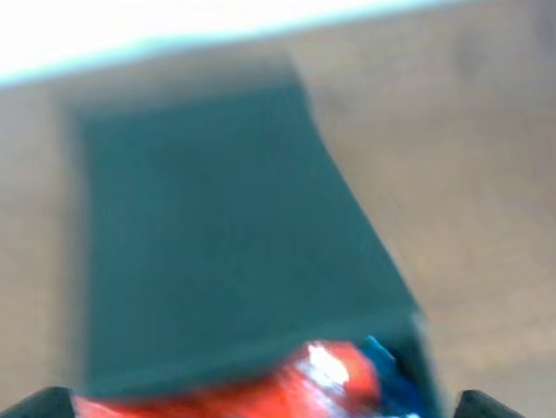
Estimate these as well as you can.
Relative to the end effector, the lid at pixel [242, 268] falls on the left.
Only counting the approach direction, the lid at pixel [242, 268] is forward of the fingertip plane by 8 in.
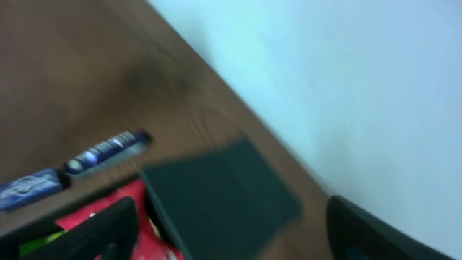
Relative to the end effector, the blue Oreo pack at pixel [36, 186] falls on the left.
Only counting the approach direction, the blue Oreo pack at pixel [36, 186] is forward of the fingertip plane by 9 in.
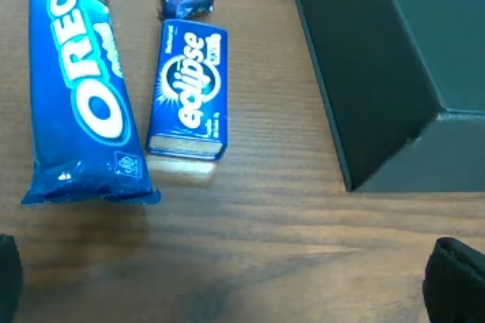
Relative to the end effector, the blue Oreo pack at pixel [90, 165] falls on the left.
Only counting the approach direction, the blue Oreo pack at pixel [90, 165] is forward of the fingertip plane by 3 in.
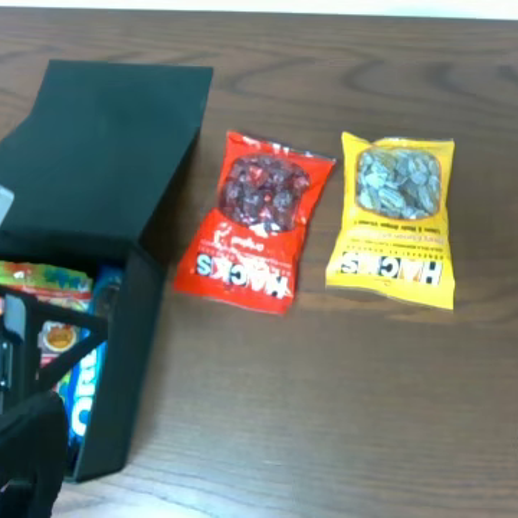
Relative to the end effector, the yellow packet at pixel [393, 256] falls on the right.
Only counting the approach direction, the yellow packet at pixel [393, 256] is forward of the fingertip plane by 12 in.
